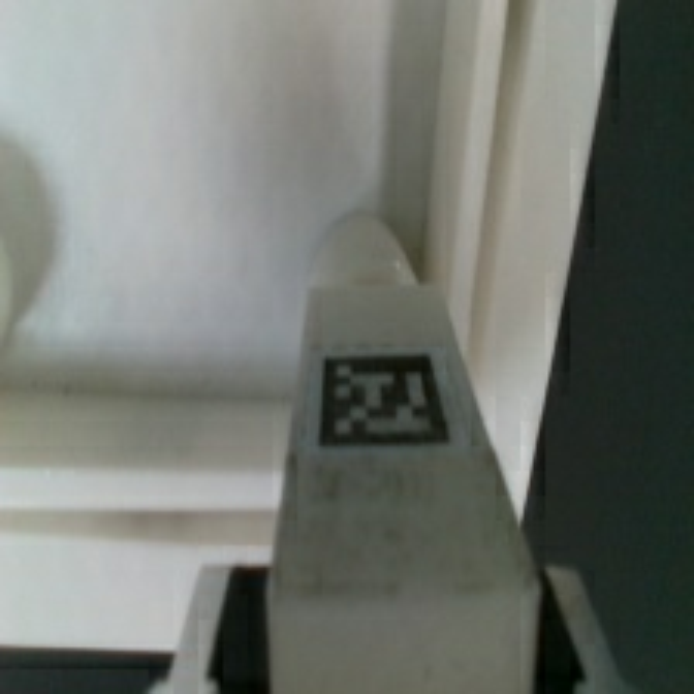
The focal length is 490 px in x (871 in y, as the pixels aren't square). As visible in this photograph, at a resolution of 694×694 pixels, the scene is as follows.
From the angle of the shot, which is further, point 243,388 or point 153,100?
point 243,388

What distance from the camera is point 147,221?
14.2 centimetres

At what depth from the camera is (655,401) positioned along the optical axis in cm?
18.2

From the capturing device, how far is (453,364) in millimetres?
90

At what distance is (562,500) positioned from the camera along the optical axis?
187mm

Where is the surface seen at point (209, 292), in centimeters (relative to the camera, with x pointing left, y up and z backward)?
(4.4, 0.8, -14.9)

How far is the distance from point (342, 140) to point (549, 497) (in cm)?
11.0

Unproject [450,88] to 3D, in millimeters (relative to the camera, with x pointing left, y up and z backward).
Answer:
(-27, 40, -136)

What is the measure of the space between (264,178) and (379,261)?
4.5 centimetres

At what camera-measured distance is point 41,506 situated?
133mm

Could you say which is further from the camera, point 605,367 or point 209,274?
point 605,367

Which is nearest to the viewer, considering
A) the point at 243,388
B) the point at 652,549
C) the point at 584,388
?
the point at 243,388

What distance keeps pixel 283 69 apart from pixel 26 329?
0.283 feet

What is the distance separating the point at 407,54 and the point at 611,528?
13.3 cm

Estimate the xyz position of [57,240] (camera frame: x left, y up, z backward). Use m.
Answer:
(0.084, 0.016, -0.140)

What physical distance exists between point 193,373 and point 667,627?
0.202 m

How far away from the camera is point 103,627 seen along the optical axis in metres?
0.142

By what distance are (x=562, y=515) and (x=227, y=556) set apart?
0.126m

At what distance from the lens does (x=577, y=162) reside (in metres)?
0.127

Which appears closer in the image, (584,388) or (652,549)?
(584,388)

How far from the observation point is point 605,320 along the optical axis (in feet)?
0.565

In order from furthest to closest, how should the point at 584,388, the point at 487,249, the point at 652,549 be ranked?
the point at 652,549
the point at 584,388
the point at 487,249

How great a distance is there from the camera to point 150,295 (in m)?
0.147
